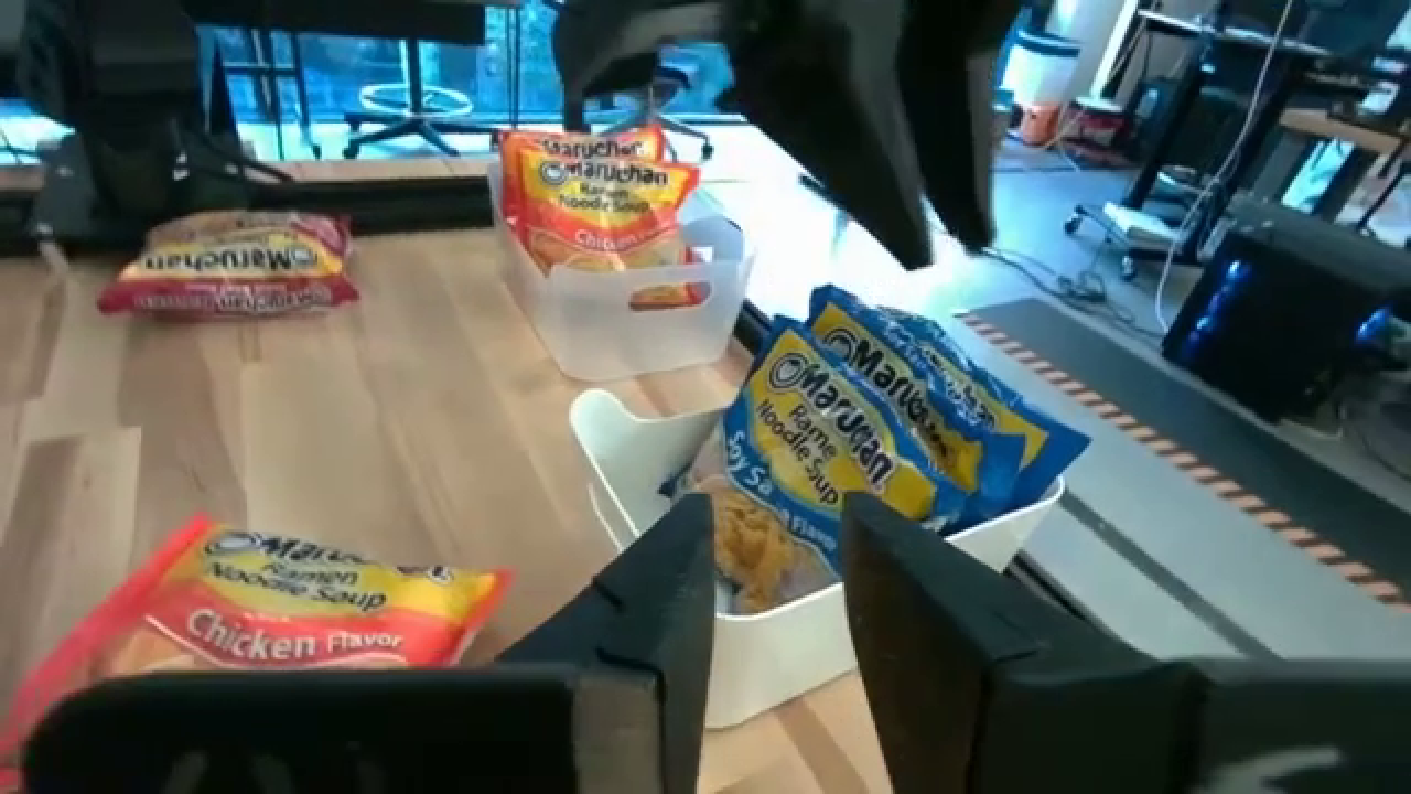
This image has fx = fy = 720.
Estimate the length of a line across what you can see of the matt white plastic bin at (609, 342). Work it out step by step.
Physical size ~ 16.5 cm
Opposite edges: (510, 267), (743, 300)
Apparent size = sqrt((743 - 510)**2 + (300 - 267)**2) = 235 px
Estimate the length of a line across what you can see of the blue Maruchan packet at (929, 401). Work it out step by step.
Physical size ~ 12.5 cm
Opposite edges: (841, 289), (1010, 504)
Apparent size = sqrt((1010 - 841)**2 + (504 - 289)**2) = 273 px
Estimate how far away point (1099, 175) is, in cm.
446.8
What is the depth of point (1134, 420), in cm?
217.6
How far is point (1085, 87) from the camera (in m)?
4.84
